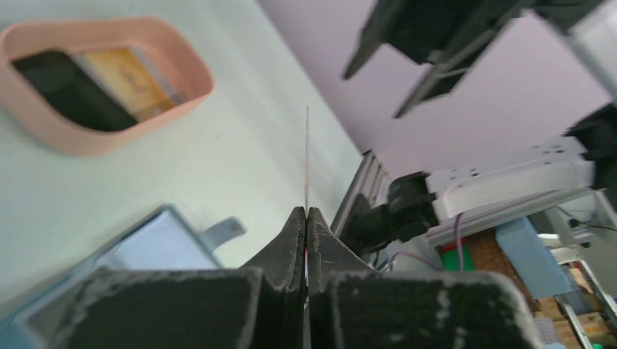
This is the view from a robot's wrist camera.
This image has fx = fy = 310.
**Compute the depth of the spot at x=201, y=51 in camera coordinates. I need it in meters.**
~0.442 m

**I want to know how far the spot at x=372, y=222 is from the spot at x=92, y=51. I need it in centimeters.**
~43.0 cm

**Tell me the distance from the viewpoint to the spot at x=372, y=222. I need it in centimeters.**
~51.8 cm

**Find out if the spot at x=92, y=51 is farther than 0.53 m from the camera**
No

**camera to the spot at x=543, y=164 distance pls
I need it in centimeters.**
~40.4 cm

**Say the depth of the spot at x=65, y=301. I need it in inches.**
~8.0 in

